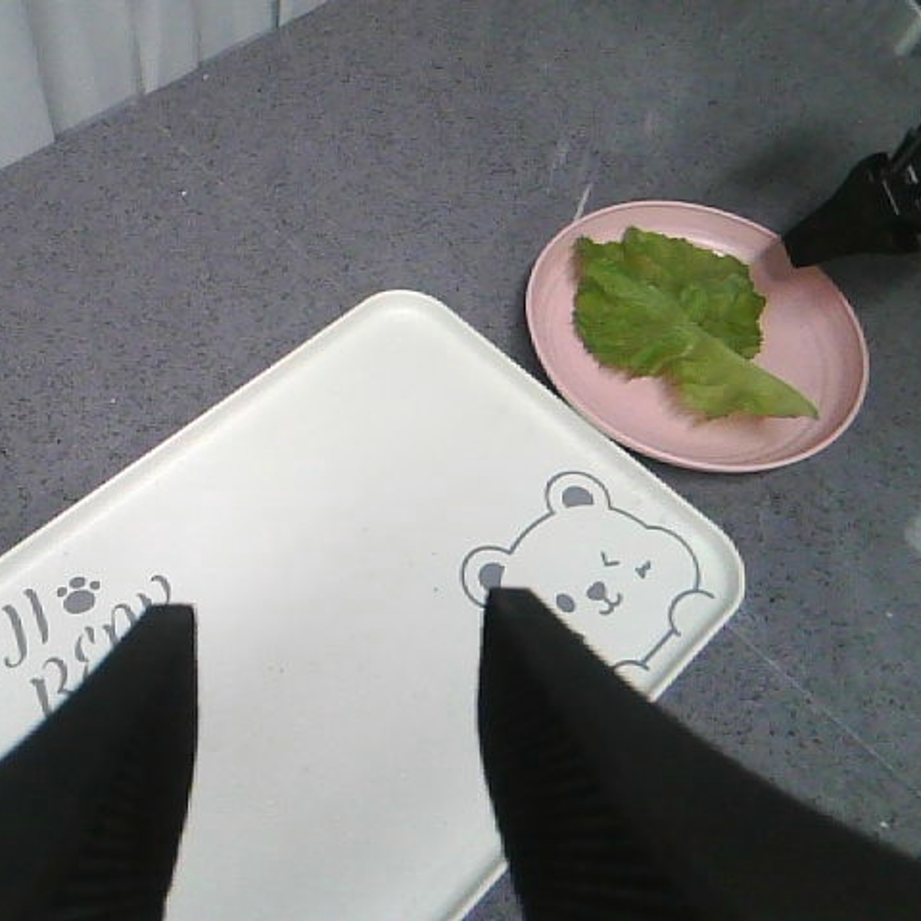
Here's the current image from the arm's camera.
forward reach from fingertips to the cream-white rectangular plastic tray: 34.8 cm
